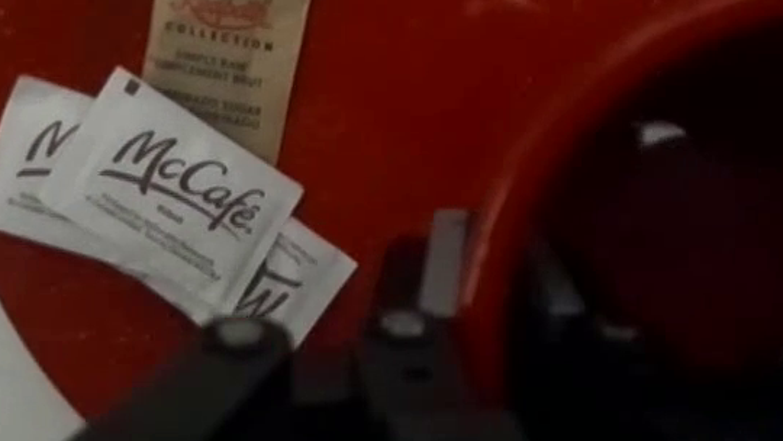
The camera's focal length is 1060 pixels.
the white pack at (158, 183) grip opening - 60 mm
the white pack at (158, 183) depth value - 287 mm
